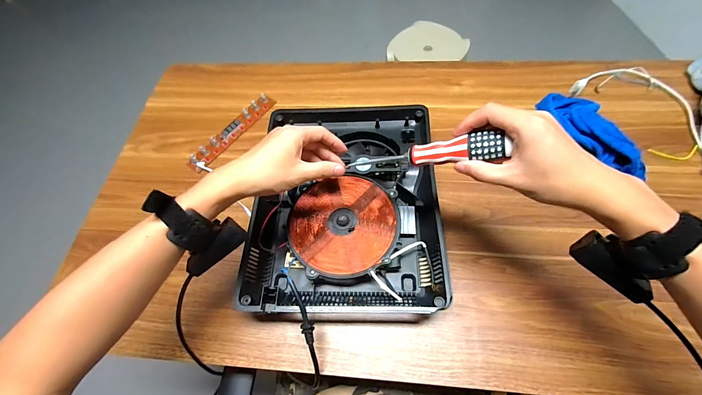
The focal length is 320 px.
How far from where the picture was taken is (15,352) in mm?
252

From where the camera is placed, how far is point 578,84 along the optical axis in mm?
604

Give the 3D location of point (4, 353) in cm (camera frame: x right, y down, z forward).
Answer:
(-27.2, 12.2, 25.3)

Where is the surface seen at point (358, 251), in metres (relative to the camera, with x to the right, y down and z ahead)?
(0.010, 0.073, 0.437)

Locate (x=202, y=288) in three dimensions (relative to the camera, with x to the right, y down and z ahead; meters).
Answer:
(-0.222, 0.136, 0.483)

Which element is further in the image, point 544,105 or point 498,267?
point 544,105

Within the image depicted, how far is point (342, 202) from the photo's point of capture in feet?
1.559

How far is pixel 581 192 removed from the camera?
0.283m

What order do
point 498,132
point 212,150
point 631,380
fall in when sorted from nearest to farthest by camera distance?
1. point 498,132
2. point 631,380
3. point 212,150

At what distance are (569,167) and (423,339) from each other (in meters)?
0.274

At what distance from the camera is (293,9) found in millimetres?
2283

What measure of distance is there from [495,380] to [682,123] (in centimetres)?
57.1

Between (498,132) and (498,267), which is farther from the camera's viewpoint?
(498,267)

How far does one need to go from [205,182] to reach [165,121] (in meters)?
0.433

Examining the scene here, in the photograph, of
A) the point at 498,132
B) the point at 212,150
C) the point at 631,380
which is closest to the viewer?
the point at 498,132

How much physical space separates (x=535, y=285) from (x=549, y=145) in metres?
0.244

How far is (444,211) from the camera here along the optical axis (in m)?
0.508

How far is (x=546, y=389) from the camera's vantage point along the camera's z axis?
1.280 feet

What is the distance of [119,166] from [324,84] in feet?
1.393

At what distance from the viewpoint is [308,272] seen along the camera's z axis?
0.427 m

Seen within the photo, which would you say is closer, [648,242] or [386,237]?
[648,242]

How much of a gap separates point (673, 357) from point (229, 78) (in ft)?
2.847

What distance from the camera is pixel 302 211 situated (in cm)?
47.2
